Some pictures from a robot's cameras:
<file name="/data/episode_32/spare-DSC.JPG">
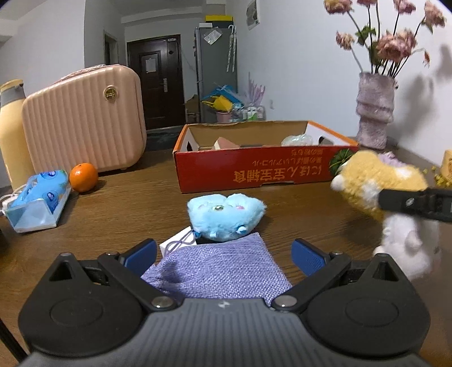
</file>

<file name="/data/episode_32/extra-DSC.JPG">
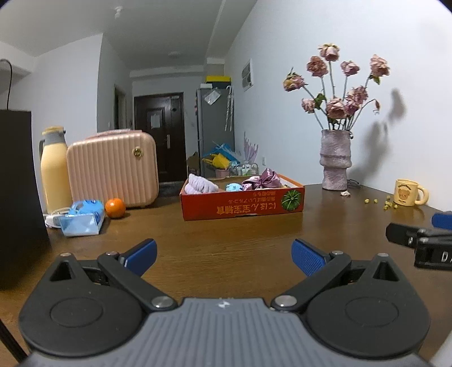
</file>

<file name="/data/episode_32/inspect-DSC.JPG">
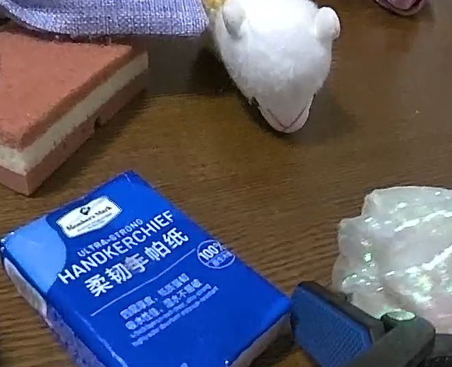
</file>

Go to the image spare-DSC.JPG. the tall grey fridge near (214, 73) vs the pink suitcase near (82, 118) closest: The pink suitcase.
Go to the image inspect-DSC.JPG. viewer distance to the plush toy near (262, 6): 21.5 cm.
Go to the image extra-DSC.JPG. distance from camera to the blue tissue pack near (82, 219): 41.9 cm.
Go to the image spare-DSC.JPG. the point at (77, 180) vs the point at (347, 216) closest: The point at (347, 216).
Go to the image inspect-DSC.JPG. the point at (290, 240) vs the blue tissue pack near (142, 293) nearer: The blue tissue pack near (142, 293).
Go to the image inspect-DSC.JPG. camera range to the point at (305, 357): 15.7 cm.
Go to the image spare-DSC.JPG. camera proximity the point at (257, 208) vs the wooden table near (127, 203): The point at (257, 208).
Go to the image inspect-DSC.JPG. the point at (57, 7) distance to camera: 21.3 cm.
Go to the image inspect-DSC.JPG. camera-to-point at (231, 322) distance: 13.4 cm.
